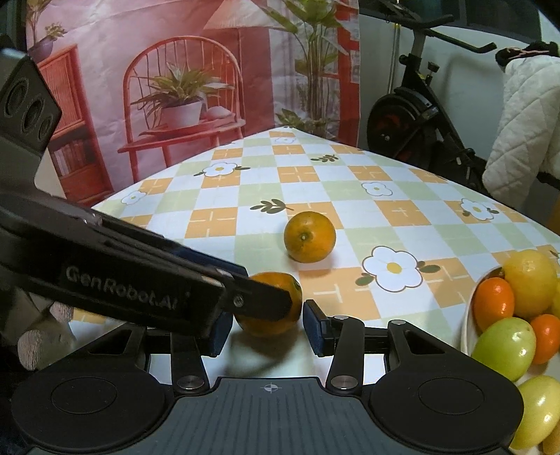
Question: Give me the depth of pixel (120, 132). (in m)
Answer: 0.723 m

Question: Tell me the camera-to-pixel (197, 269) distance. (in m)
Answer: 0.096 m

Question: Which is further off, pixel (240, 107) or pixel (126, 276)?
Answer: Pixel (240, 107)

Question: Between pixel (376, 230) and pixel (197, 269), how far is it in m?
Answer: 0.210 m

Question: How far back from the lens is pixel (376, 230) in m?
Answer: 0.253 m

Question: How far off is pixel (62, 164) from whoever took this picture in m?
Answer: 0.675 m

